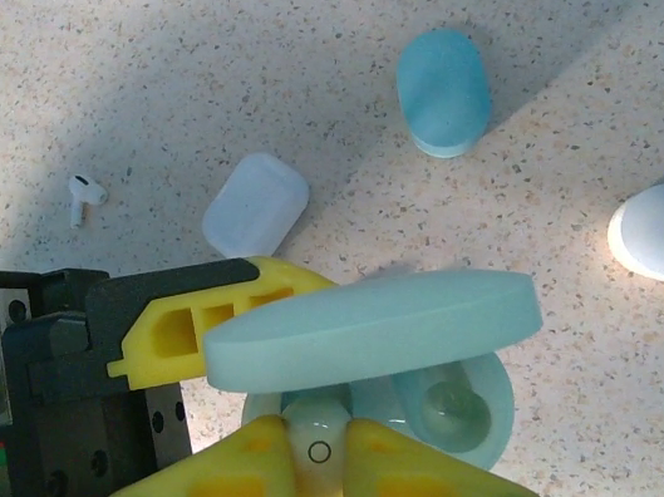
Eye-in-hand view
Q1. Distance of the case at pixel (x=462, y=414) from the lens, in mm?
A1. 106mm.

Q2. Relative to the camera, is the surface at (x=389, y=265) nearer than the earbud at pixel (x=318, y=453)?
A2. No.

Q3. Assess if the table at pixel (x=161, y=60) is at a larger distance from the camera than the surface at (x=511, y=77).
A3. Yes.

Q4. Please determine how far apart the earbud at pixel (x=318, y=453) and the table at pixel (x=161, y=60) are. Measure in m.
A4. 0.286m.

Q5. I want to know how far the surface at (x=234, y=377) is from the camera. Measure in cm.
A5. 7.4cm.

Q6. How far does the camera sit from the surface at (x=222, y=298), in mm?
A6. 111mm.

